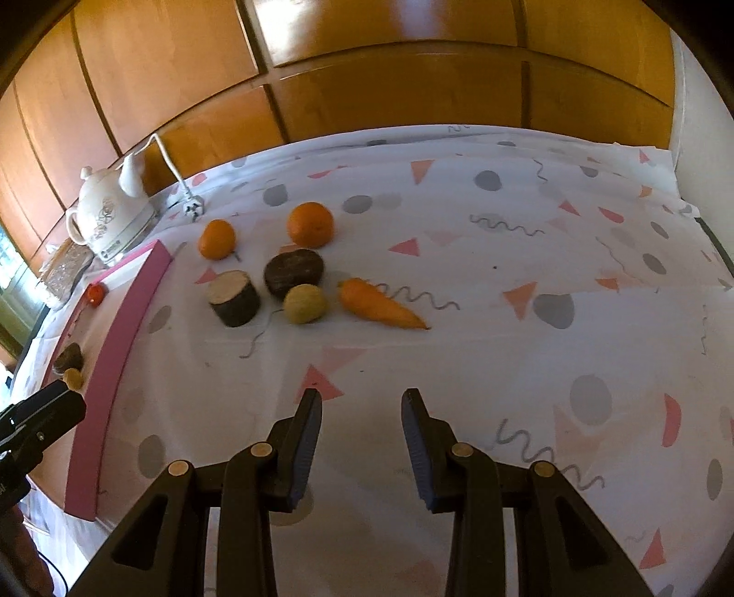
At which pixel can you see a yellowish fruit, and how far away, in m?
(305,303), 0.167 m

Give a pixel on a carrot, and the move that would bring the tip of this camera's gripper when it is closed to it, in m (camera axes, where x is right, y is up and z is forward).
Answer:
[379, 306], offset (0.010, 0.045, 0.035)

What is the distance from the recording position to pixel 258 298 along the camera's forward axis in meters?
0.195

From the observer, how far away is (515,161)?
23.0 cm

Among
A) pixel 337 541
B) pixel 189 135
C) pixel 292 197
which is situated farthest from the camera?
pixel 189 135

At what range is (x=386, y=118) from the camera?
341 mm

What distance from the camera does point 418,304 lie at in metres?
0.174

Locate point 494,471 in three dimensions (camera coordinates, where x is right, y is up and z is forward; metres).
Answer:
(0.037, -0.042, 0.064)

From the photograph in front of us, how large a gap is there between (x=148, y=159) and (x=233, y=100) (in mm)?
228

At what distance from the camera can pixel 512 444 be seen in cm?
11.0

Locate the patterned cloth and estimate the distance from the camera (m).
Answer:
(551, 276), 0.164 m

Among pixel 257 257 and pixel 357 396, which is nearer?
pixel 357 396

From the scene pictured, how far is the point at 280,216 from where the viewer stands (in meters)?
0.272

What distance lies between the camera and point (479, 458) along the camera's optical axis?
0.071 m

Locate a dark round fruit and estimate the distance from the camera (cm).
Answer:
(295, 271), 18.3 cm

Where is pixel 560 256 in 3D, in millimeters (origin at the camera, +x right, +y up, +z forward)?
(154, 49, 174)

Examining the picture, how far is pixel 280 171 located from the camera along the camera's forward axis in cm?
35.4

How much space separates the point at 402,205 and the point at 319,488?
233mm

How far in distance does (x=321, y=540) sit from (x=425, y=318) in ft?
0.436

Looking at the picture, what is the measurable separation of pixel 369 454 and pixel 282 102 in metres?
0.463

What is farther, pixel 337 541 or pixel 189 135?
pixel 189 135
